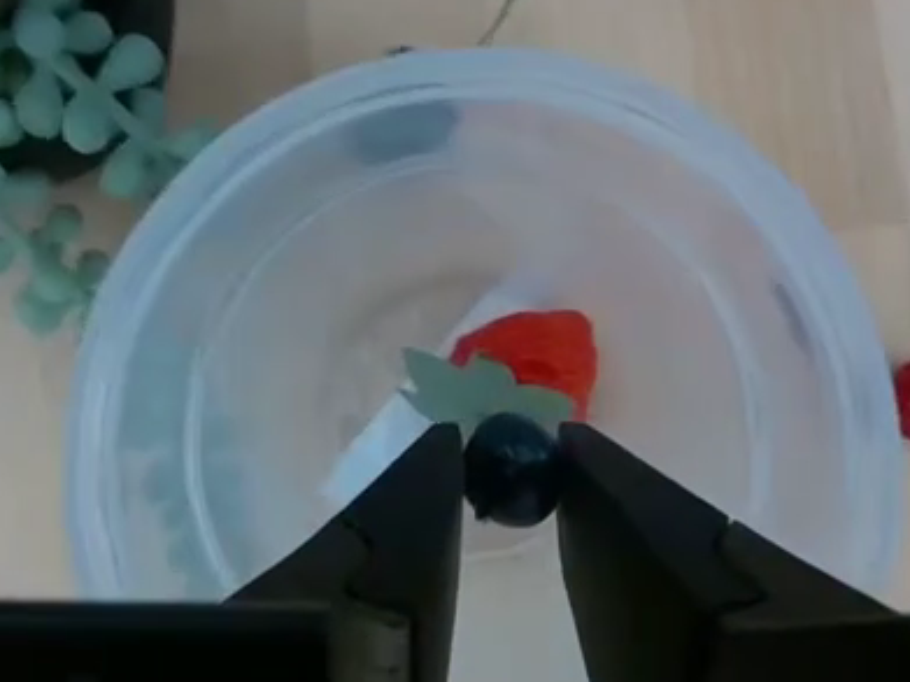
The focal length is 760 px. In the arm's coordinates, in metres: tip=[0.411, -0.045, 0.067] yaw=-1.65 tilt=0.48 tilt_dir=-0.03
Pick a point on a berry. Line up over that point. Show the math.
Berry: at (513, 471)
Spot straight below the gripper: (514, 459)
Error right in the image: about -0.001 m
Error up in the image: about -0.001 m
Image right, in the arm's axes = (cos(yaw), sin(yaw)) = (cos(-1.65), sin(-1.65)) = (-0.079, -0.997)
Image up, in the arm's axes = (-sin(yaw), cos(yaw)) = (0.997, -0.079)
Move = error right * image right + error up * image up = -0.001 * (-0.079, -0.997) + (-0.001) * (0.997, -0.079) = (-0.001, 0.001) m
Target = tip + move = (0.411, -0.045) + (-0.001, 0.001) = (0.410, -0.044) m
Distance to move = sqrt((-0.001)^2 + 0.001^2) = 0.001 m
Lined up before moving (within 0.02 m)? 0.001 < 0.02, so yes
